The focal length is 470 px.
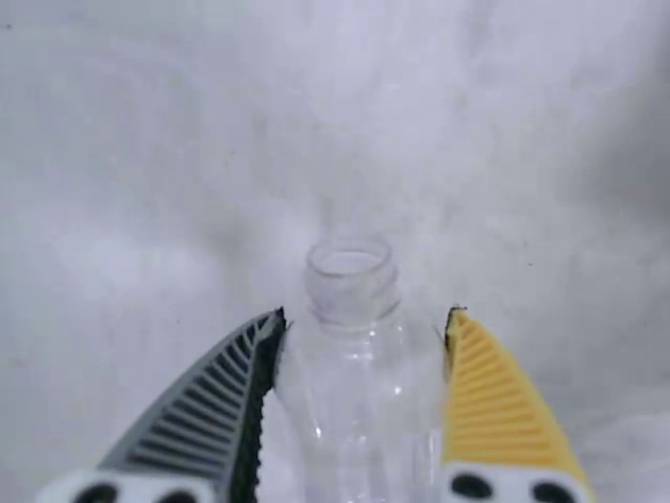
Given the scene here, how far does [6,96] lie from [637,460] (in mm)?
233

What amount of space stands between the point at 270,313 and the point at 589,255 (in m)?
0.096

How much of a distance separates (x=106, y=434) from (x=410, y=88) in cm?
14.9

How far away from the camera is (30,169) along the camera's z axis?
0.433 feet

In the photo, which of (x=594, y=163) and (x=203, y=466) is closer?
(x=203, y=466)

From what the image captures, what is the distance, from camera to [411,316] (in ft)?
0.485

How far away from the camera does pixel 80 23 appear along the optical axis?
0.119m

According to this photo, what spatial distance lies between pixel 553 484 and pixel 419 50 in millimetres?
101

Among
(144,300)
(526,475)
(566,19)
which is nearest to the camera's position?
(526,475)

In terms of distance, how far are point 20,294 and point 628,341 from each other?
192 millimetres

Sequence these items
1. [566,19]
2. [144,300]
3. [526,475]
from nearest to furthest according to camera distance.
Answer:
[526,475] < [566,19] < [144,300]

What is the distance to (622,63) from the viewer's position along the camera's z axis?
123mm

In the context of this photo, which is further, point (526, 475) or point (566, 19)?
point (566, 19)

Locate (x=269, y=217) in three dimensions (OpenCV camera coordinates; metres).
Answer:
(-0.019, -0.010, 0.136)

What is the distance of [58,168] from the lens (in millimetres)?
132

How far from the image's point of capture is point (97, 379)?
155mm

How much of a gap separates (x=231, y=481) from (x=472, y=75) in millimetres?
109

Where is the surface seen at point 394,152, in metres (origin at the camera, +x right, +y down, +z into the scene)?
(0.016, -0.028, 0.130)

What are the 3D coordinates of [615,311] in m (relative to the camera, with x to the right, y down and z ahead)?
(0.087, 0.018, 0.149)

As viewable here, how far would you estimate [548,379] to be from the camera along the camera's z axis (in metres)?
0.157

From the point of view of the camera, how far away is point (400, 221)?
13.7 centimetres

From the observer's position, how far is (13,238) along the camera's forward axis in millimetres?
139
